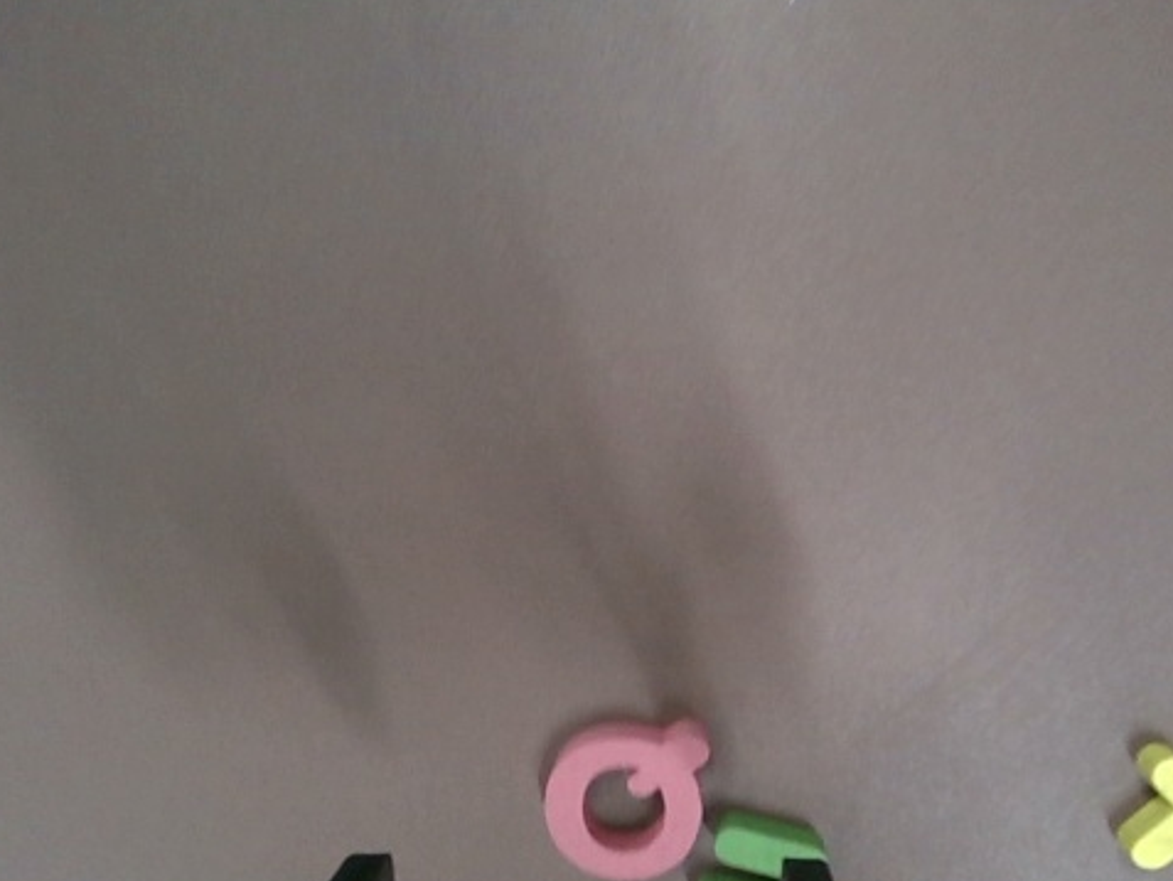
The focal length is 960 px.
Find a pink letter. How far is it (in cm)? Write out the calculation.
Pixel: (662, 759)
Edges: (544, 799), (699, 799)
Apparent size = 699 - 544 = 155 px
Actual size ≈ 3.2 cm
Depth = focal length × actual size / apparent size = 960 × 3.2 / 155 = 19.8 cm
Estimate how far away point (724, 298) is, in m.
0.183
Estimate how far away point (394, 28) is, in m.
0.177
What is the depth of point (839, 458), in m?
0.187
